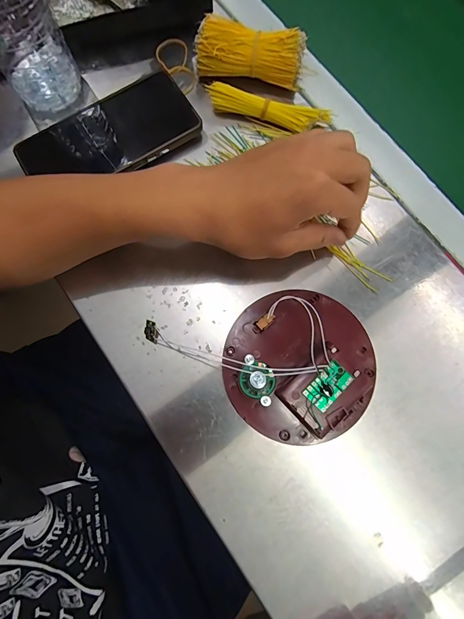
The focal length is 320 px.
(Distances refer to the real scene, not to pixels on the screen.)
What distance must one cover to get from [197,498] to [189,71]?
15.77 inches

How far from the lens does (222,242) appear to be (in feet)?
0.730

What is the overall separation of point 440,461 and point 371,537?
79 millimetres

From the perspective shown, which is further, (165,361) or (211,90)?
(211,90)

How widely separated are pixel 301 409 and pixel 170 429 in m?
0.104

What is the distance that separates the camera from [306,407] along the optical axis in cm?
24.0

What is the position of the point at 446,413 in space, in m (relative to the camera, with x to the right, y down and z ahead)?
(0.173, 0.084, 0.262)

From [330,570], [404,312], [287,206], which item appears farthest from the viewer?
[404,312]

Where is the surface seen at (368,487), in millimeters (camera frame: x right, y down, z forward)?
(105, 137, 249)

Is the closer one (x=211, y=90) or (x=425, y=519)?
(x=425, y=519)

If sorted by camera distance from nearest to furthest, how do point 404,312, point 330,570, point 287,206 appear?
point 287,206 < point 330,570 < point 404,312

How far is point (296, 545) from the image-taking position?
24.1 centimetres

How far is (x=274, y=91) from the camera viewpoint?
0.336 m

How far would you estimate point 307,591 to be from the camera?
23.7 cm

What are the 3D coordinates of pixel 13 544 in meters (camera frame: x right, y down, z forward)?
(-0.157, 0.168, 0.232)

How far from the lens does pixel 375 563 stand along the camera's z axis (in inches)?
9.35

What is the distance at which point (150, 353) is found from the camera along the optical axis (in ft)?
0.889

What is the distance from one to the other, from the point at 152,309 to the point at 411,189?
265 mm

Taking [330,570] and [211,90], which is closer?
[330,570]

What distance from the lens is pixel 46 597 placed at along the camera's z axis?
26.1 cm

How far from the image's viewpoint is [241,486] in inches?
9.86

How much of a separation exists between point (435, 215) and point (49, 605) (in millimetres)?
471

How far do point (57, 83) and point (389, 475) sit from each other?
1.485 ft
